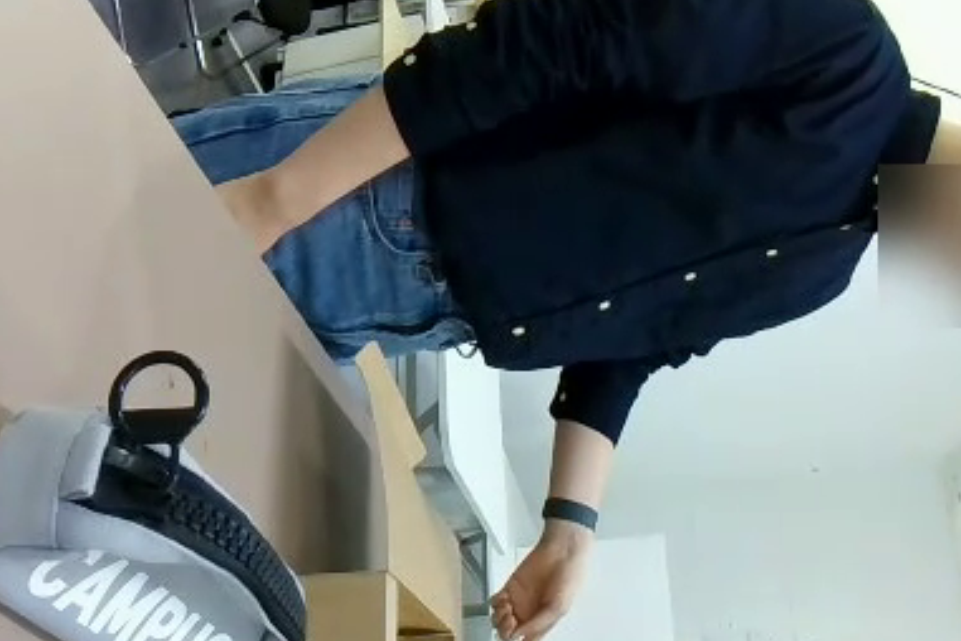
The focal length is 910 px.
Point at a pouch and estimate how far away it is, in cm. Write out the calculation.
Position in the image: (127, 586)
Edges: (8, 611), (237, 504)
Size in the image = sqrt((237 - 8)^2 + (611 - 504)^2) = 253 px
Physical size: about 10.8 cm
Depth = focal length * physical size / size in the image = 910 * 10.8 / 253 = 38.8 cm
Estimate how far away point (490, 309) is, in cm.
87.0
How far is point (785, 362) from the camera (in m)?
2.794
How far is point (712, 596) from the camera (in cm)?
342.7
